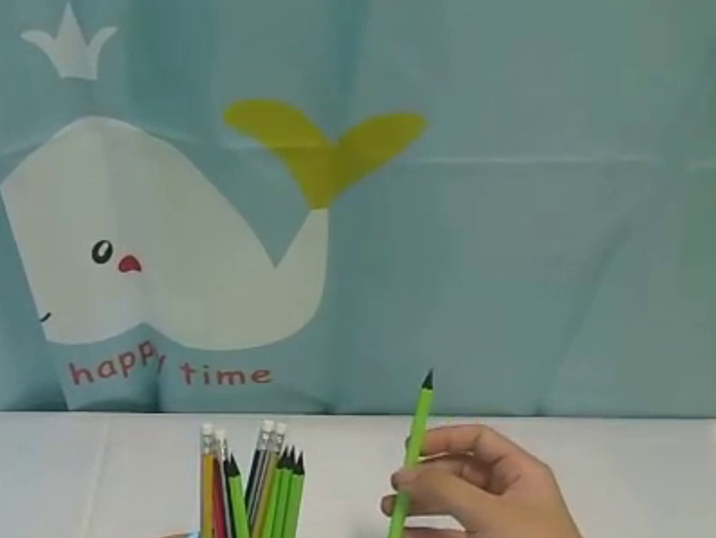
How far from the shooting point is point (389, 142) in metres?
0.513

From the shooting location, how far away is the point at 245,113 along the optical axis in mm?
503

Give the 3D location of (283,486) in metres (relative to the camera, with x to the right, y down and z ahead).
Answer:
(-0.043, 0.139, 0.482)

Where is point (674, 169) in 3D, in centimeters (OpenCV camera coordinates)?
(18.6, -6.5, 54.4)

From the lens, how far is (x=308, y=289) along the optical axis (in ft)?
1.982

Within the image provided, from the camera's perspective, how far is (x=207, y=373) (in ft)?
2.161

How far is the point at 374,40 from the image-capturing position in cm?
47.2

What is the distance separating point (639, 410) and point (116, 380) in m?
0.435

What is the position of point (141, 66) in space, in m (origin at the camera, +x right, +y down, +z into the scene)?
(-0.127, -0.131, 0.492)

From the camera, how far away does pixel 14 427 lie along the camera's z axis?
65.3 centimetres

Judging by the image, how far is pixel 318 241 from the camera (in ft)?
1.872

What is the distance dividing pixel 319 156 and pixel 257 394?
257 mm

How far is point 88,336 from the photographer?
62.6cm

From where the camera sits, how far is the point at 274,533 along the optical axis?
489 mm
